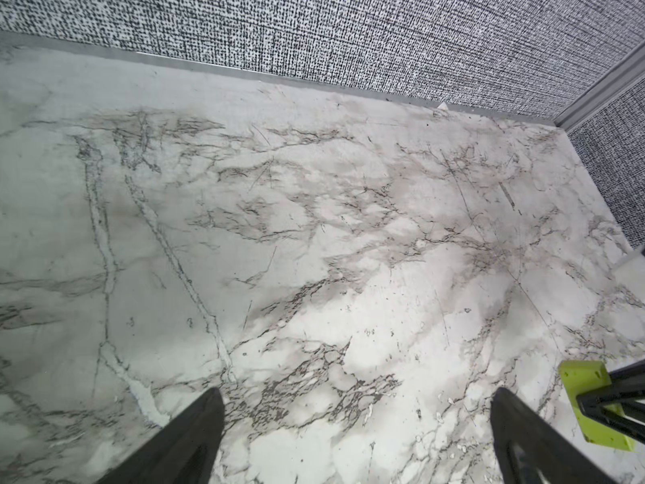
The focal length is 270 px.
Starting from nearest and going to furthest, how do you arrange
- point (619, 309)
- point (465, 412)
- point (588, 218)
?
point (465, 412)
point (619, 309)
point (588, 218)

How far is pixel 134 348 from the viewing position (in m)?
0.19

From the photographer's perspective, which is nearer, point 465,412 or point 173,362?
point 173,362

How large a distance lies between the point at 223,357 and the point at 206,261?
70 mm

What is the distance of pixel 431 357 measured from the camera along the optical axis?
244 millimetres

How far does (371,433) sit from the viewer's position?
0.21m

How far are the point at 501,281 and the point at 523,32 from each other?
354 mm

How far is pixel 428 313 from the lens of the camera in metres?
0.26

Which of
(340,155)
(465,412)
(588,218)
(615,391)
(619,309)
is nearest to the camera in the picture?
(615,391)

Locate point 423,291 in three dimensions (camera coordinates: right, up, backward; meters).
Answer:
(0.106, -0.048, -0.271)

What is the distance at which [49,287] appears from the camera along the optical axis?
0.19 m

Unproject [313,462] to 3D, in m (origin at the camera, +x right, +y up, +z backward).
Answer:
(-0.006, -0.146, -0.191)

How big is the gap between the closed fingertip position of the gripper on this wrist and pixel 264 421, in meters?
0.13

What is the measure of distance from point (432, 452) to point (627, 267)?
194mm

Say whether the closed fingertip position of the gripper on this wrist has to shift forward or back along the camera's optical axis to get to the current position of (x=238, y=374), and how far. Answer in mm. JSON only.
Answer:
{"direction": "forward", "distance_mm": 109}

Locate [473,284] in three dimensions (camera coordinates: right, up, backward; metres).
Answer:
(0.175, -0.046, -0.292)

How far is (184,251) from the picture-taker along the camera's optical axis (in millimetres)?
224

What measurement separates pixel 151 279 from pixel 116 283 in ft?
0.07

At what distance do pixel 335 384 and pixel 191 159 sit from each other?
0.715 feet

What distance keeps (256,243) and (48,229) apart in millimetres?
132

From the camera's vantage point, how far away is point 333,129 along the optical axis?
0.32m

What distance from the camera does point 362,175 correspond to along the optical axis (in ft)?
1.01

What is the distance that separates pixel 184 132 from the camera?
0.26 meters

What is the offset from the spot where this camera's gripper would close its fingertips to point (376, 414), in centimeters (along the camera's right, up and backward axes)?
(3.3, -7.8, -12.1)

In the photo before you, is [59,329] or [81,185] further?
[81,185]

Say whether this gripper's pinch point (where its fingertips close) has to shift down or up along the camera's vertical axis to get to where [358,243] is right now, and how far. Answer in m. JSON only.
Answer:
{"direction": "up", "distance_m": 0.051}

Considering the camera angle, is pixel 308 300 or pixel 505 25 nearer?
pixel 308 300
